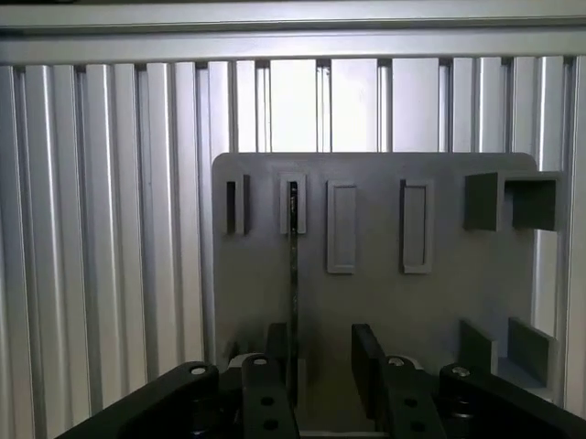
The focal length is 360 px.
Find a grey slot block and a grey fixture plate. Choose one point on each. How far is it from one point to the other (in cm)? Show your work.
Grey slot block: at (341, 191), depth ~ 22.2 cm
Grey fixture plate: at (477, 281), depth ~ 23.2 cm
Difference across the image ~ 10.6 cm
Depth difference = 23.2 - 22.2 = 1.0 cm
Distance = sqrt(difference across the image**2 + depth difference**2) = sqrt(10.6**2 + 1.0**2) = 10.6 cm
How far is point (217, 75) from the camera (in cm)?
23.4
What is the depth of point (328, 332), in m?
0.235
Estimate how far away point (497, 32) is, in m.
0.231
